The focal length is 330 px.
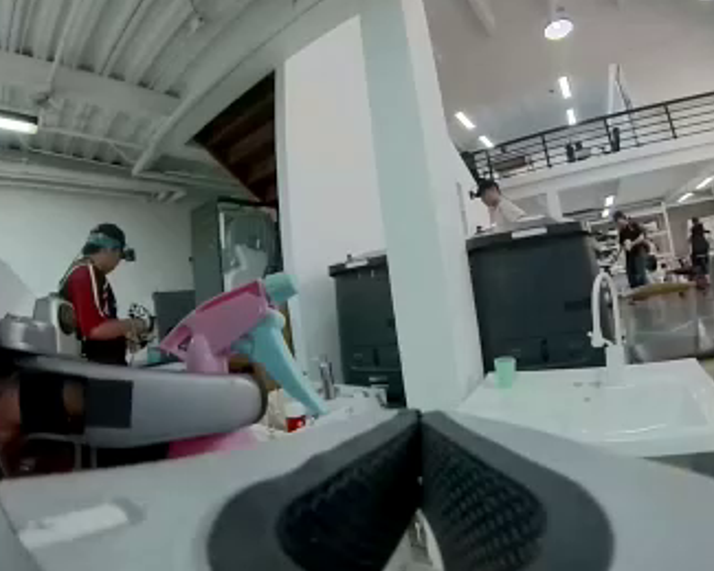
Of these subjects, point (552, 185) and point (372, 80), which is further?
point (552, 185)

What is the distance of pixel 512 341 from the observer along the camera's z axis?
1191 mm

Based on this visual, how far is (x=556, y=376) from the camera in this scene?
97.3cm

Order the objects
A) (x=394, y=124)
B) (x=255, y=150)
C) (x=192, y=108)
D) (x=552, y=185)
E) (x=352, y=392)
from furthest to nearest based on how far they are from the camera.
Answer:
(x=552, y=185) → (x=255, y=150) → (x=192, y=108) → (x=352, y=392) → (x=394, y=124)

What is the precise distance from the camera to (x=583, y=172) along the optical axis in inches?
176.67

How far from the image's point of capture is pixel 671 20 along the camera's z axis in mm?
3053

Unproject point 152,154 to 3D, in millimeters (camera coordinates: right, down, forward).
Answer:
(-1989, -1191, 2860)

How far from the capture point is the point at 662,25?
10.458 ft

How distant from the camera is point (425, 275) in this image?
3.514 feet

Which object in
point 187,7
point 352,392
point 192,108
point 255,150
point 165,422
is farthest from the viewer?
point 255,150

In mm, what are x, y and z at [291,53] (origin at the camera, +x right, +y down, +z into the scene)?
(-449, -1403, 1770)

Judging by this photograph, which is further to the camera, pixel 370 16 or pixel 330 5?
pixel 330 5

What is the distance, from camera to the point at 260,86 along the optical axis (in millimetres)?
2194

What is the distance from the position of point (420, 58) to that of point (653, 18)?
6.357 m

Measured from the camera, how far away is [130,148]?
9.914 feet

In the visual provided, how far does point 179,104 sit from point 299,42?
1.284m

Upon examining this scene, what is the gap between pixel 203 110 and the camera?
2.309m

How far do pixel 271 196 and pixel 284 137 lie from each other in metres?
1.360

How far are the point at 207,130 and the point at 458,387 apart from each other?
296.0cm

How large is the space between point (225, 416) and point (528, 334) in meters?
1.251

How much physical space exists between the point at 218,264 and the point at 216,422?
8.283 ft

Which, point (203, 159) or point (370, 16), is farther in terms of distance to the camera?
point (203, 159)

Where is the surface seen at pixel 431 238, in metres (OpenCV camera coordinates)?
(0.241, -0.153, 1.048)
